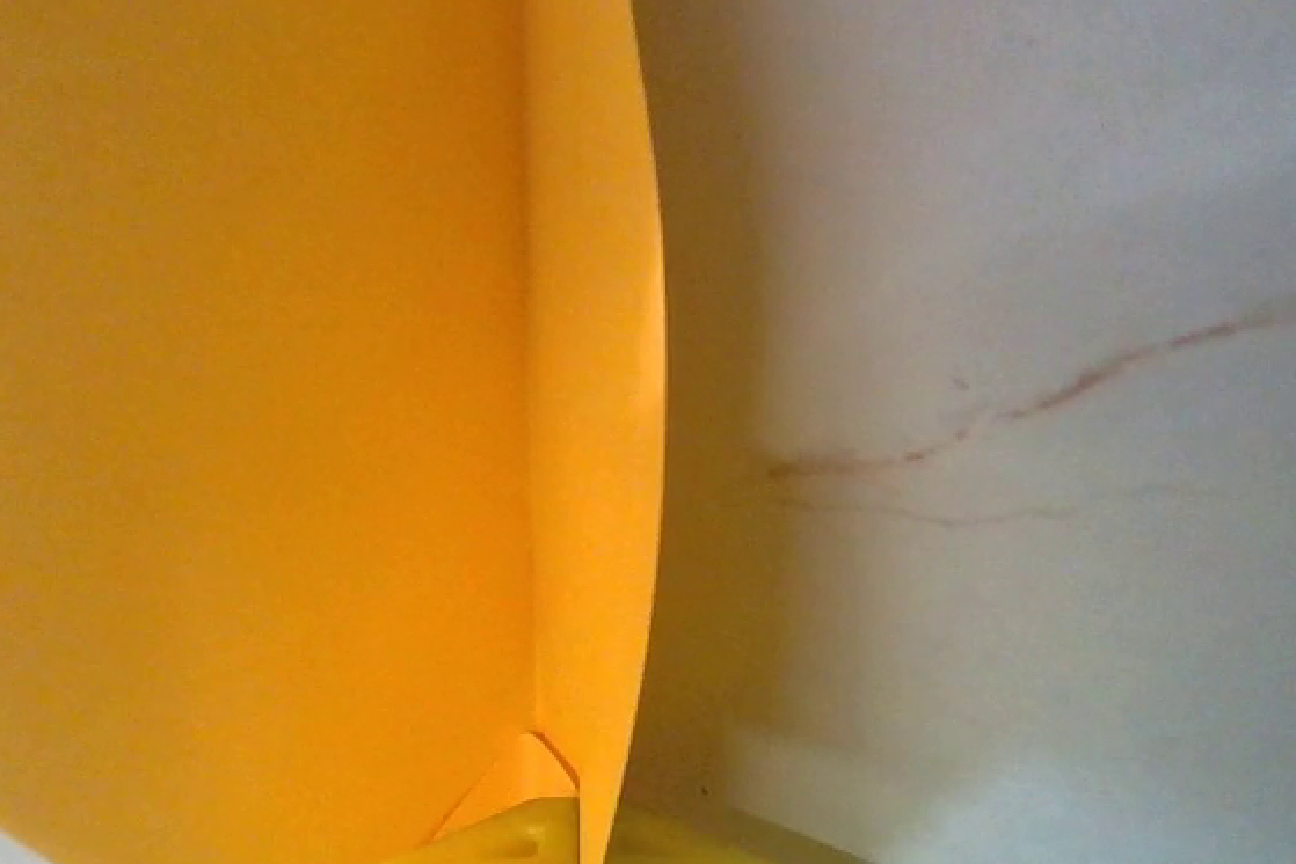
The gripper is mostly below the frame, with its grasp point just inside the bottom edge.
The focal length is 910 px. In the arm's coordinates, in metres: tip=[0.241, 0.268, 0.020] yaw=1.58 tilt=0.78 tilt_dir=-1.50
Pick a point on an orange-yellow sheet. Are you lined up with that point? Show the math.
Orange-yellow sheet: pixel (251, 323)
Where the gripper would land if lowered vertically: (642, 795)
Offset right in the picture ≈ -0.037 m
Offset up in the picture ≈ 0.049 m
Picture right, in the arm's axes = (cos(yaw), sin(yaw)) = (cos(1.58), sin(1.58)) = (-0.009, 1.000)
Picture up, in the arm's axes = (-sin(yaw), cos(yaw)) = (-1.000, -0.009)
Move = offset right × picture right + offset up × picture up = -0.037 × (-0.009, 1.000) + 0.049 × (-1.000, -0.009) = (-0.049, -0.037) m
Target = tip + move = (0.241, 0.268) + (-0.049, -0.037) = (0.192, 0.231) m
Distance to move = √((-0.049)² + (-0.037)²) = 0.061 m
Lined up (within 0.02 m)? 0.061 ≥ 0.02, so no
